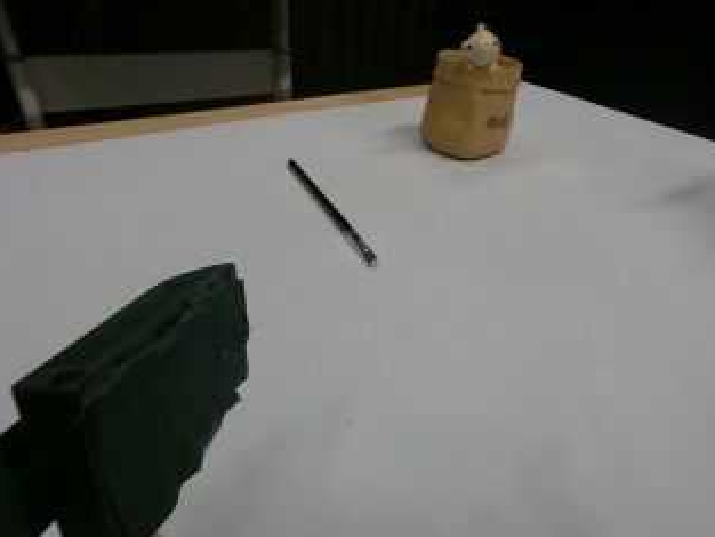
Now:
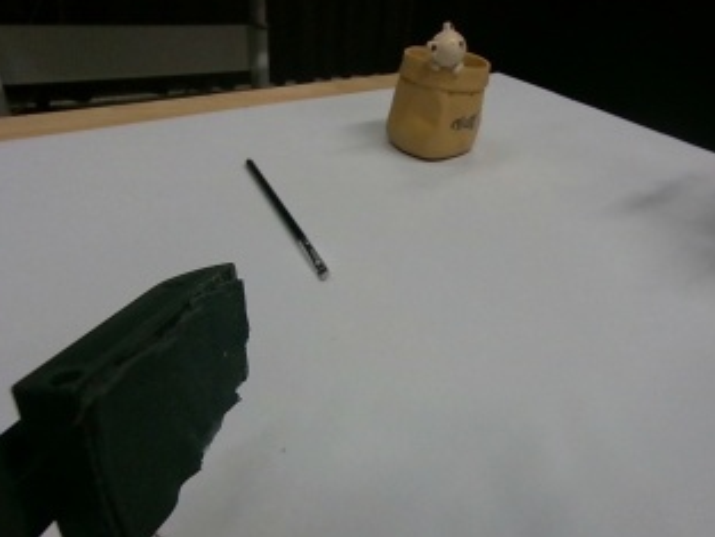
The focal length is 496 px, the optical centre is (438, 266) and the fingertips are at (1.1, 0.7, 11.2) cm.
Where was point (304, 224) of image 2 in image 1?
[349, 216]
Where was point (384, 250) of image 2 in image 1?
[428, 240]
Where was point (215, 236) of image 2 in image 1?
[262, 228]
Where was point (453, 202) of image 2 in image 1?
[490, 197]
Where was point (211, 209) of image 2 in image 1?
[257, 204]
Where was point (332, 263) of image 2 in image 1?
[380, 251]
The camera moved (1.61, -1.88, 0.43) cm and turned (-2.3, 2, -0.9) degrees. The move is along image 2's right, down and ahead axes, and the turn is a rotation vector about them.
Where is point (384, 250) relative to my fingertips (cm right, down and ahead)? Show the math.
Match in image 1: (428, 240)
Lens distortion: small
Without the rotation = (428, 240) rotated by (2.3, -2, 0.9) degrees = (411, 220)
Parallax in y = 220 - 250 = -30 px
Pixels from centre = 220 - 266 = -46 px
Depth = (focal length * move down - pixels from centre * move ahead) / parallax = (496 * (-1.88) - (-46) * 0.43) / (-30) = (-932.48 - (-19.78)) / (-30) = -912.7 / (-30) = 30.4 cm
Right of the camera = (x - centre x) * depth / focal length = (384 - 438) * 30.4 / 496 = -3.3 cm
Down from the camera = (y - centre y) * depth / focal length = (250 - 266) * 30.4 / 496 = -1.0 cm
Offset = (right, down, depth) - fingertips = (-3.3, -1.0, 30.4) - (1.1, 0.7, 11.2) = (-4.4, -1.7, 19.2) cm
Would closing now pinch that exact spot? no
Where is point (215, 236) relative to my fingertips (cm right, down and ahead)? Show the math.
Match in image 1: (262, 228)
Lens distortion: small
Without the rotation = (262, 228) rotated by (2.3, -2, 0.9) degrees = (242, 204)
Parallax in y = 204 - 236 = -32 px
Pixels from centre = 204 - 266 = -62 px
Depth = (focal length * move down - pixels from centre * move ahead) / parallax = (496 * (-1.88) - (-62) * 0.43) / (-32) = (-932.48 - (-26.66)) / (-32) = -905.82 / (-32) = 28.3 cm
Right of the camera = (x - centre x) * depth / focal length = (215 - 438) * 28.3 / 496 = -12.7 cm
Down from the camera = (y - centre y) * depth / focal length = (236 - 266) * 28.3 / 496 = -1.7 cm
Offset = (right, down, depth) - fingertips = (-12.7, -1.7, 28.3) - (1.1, 0.7, 11.2) = (-13.8, -2.4, 17.1) cm
Would closing now pinch that exact spot? no
